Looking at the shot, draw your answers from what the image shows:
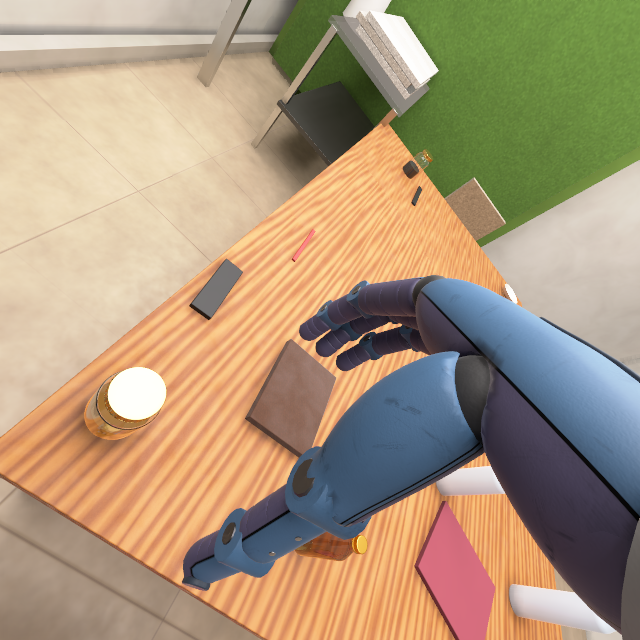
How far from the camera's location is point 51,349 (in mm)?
1125

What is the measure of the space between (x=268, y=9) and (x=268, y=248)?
2.994 m

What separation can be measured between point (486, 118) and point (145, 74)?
2.489 m

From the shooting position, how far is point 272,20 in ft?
9.514

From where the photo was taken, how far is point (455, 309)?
0.102 metres

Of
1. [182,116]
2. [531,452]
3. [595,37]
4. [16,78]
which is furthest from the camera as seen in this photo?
[595,37]

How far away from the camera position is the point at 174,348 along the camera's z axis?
624 millimetres

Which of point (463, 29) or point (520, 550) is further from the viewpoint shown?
point (463, 29)

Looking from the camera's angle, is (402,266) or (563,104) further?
(563,104)

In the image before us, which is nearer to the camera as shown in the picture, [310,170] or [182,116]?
[182,116]

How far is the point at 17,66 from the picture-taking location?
1412 mm

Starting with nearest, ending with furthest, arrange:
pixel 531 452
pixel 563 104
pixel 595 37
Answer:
pixel 531 452, pixel 595 37, pixel 563 104

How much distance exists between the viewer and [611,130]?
245.5 centimetres

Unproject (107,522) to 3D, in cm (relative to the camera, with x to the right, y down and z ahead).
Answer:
(-29.9, 28.5, 46.5)

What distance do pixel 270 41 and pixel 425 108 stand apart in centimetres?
150.7

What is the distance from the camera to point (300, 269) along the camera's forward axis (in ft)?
3.124

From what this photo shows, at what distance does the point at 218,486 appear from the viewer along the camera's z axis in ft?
1.900

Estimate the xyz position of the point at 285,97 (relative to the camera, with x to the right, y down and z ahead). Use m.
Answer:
(-0.214, -1.379, 2.049)

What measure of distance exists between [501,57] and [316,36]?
146.5 centimetres

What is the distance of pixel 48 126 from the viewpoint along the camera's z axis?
1.423 metres

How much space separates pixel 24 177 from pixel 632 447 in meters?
1.808

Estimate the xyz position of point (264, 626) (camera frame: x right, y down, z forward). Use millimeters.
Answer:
(-91, 501, 541)

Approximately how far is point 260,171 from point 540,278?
3356 millimetres
